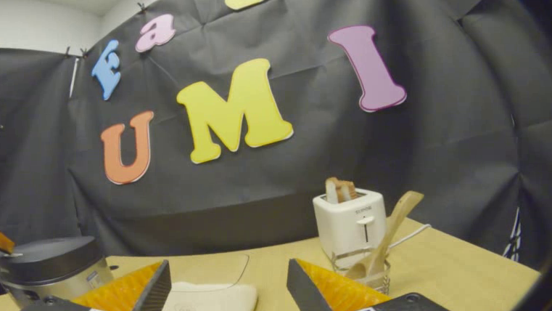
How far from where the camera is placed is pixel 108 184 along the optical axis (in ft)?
2.974

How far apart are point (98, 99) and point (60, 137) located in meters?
0.342

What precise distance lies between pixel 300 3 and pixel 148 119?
81.9 cm

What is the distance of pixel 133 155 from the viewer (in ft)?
2.900

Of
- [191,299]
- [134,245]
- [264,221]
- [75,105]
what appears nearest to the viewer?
[191,299]

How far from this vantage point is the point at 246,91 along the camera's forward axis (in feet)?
2.518

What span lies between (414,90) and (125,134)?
114.0cm

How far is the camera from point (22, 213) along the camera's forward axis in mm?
611

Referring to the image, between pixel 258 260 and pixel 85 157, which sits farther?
pixel 85 157

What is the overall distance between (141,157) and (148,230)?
1.172 ft

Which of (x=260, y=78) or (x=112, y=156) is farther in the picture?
(x=112, y=156)

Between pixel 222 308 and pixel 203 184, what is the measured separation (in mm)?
550

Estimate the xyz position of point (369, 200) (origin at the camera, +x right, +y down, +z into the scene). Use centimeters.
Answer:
(20.1, 9.9, 46.9)

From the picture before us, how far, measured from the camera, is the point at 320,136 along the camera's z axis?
70.3 centimetres

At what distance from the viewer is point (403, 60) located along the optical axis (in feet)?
2.082

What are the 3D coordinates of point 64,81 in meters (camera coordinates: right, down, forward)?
(-1.232, -0.572, 0.964)

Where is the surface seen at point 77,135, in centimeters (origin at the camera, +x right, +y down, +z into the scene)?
(-104.1, -15.6, 95.3)

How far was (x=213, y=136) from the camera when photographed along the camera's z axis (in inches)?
31.39

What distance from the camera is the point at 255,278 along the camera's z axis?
0.494 metres

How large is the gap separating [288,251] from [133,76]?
1.060 m

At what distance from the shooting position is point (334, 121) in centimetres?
69.2

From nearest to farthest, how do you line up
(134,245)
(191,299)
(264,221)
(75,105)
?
(191,299) < (264,221) < (134,245) < (75,105)

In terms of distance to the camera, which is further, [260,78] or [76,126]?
[76,126]
